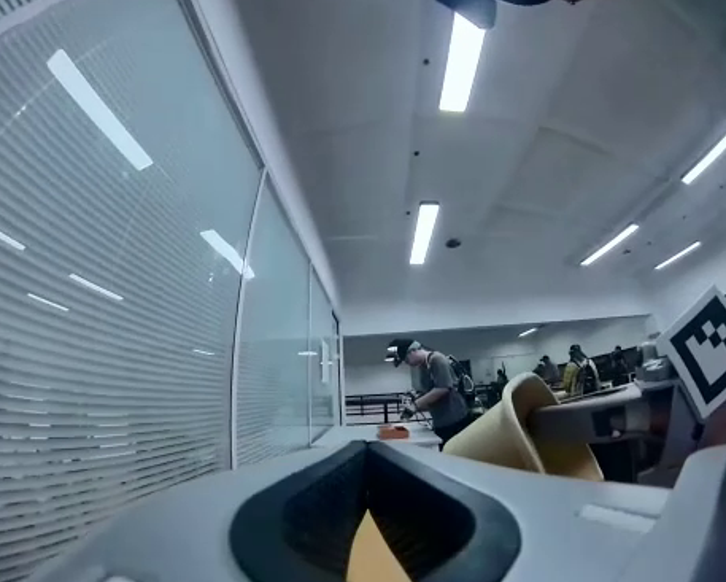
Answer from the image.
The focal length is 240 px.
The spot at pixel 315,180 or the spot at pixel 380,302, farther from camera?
The spot at pixel 380,302.

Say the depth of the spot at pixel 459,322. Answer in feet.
14.3 feet.

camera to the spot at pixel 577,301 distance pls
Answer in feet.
14.7 feet.

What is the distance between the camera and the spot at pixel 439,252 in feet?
15.3 feet.

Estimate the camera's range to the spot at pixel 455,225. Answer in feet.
13.3 feet.

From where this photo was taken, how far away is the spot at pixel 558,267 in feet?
15.6 feet.

